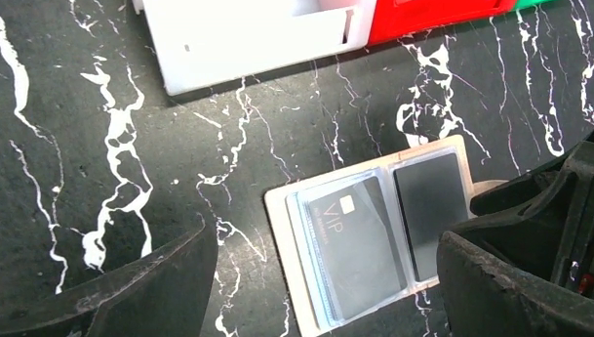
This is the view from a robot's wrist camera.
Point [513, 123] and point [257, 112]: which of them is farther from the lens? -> point [513, 123]
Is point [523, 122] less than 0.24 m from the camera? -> no
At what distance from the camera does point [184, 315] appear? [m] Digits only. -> 0.120
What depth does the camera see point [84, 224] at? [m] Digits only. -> 0.240
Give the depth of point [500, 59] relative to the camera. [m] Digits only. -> 0.328
